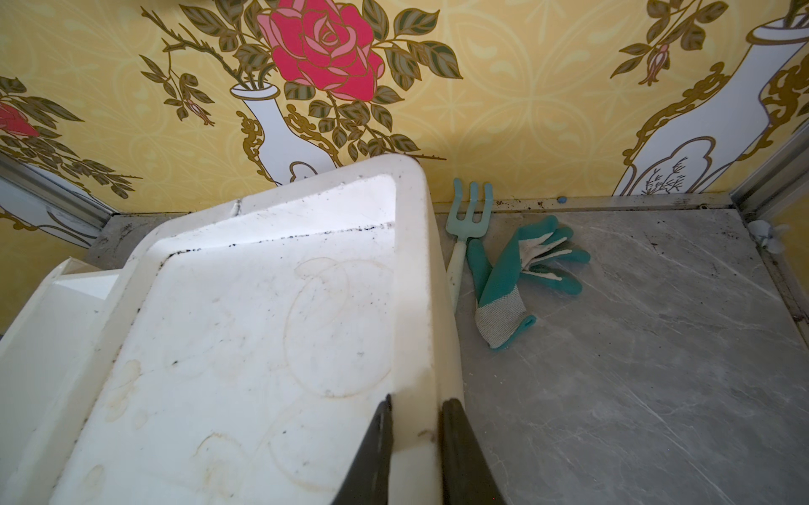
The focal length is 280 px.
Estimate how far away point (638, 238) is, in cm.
38.7
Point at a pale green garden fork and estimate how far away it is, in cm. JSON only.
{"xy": [464, 228], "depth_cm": 43.6}
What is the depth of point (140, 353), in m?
0.18
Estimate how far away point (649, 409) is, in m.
0.30
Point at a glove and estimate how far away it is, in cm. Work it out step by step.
Position in the image: (535, 246)
Endpoints: (477, 301), (572, 231)
Apparent size = sqrt((572 - 477)**2 + (301 - 231)**2) = 118 px
Real size ~ 16.0 cm
Distance from the camera = focal length * real size / apparent size = 280 * 16.0 / 118 = 38.0 cm
